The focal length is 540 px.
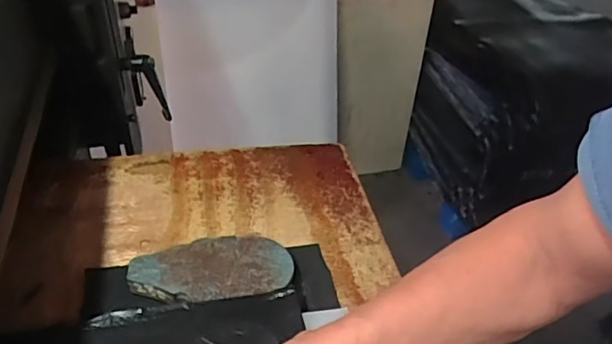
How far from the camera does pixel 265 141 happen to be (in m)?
1.805

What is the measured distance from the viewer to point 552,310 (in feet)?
1.359

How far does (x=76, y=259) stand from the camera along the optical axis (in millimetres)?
549

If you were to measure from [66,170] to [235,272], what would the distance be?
28.9 centimetres

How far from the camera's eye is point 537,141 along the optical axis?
1.513m

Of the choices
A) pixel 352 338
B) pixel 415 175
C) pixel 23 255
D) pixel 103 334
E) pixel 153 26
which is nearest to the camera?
pixel 352 338

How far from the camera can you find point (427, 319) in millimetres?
399

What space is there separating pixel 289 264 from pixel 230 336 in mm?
98

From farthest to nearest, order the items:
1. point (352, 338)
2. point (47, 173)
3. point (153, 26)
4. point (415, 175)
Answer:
1. point (415, 175)
2. point (153, 26)
3. point (47, 173)
4. point (352, 338)

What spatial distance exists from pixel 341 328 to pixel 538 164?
4.321 ft

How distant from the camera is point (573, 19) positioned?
179.8cm

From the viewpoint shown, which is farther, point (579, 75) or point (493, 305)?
point (579, 75)

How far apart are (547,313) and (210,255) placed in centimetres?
30.4

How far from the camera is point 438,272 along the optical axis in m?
0.419

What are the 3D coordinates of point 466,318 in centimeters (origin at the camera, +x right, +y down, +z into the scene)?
(12.0, 11.0, 40.4)

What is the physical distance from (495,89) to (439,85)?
0.737ft

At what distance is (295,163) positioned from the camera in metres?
0.691

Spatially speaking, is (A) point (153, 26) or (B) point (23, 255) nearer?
(B) point (23, 255)

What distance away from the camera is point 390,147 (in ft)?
6.685

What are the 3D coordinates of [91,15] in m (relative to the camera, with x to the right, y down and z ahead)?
(-0.287, -0.210, 0.717)

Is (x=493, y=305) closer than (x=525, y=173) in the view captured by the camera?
Yes

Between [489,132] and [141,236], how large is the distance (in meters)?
1.174

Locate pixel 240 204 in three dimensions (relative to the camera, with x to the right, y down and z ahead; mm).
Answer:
(-77, 38, 629)
